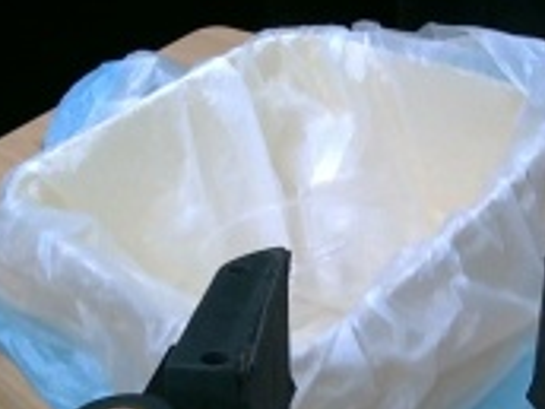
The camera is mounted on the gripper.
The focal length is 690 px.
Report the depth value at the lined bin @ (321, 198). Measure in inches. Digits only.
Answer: 12.6
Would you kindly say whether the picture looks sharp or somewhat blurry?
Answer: Somewhat blurry
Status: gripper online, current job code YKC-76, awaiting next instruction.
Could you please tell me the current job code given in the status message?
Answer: YKC-76
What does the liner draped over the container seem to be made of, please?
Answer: Thin, translucent plastic
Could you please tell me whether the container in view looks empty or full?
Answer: It looks empty
